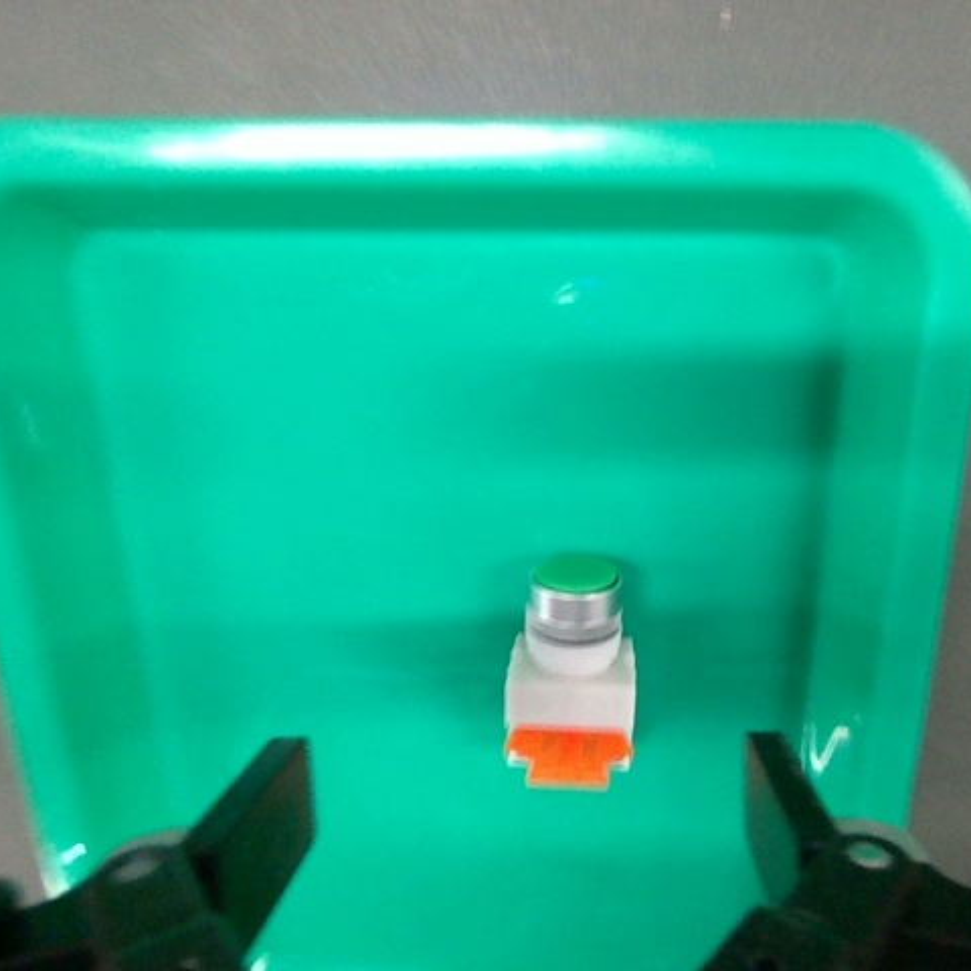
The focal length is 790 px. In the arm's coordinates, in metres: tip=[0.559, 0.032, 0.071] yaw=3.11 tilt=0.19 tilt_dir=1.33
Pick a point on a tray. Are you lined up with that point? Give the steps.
Tray: at (433, 486)
Going straight down, the gripper lands at: (551, 661)
Gap right in the picture ≈ -0.035 m
Gap up in the picture ≈ 0.044 m
Picture right, in the arm's axes = (cos(yaw), sin(yaw)) = (cos(3.11), sin(3.11)) = (-1.000, 0.032)
Picture up, in the arm's axes = (-sin(yaw), cos(yaw)) = (-0.032, -1.000)
Move = gap right * picture right + gap up * picture up = -0.035 * (-1.000, 0.032) + 0.044 * (-0.032, -1.000) = (0.034, -0.045) m
New position = tip + move = (0.559, 0.032) + (0.034, -0.045) = (0.593, -0.013) m
Distance to move = sqrt(0.034^2 + (-0.045)^2) = 0.056 m
Lined up (within 0.02 m)? 0.056 >= 0.02, so no
